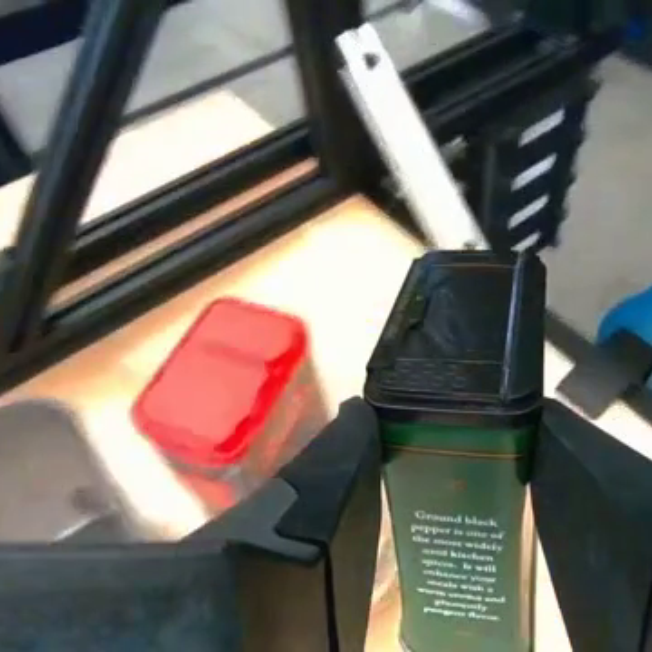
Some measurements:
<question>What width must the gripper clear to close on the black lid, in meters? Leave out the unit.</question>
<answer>0.030</answer>
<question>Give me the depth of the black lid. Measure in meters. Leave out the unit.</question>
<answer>0.103</answer>
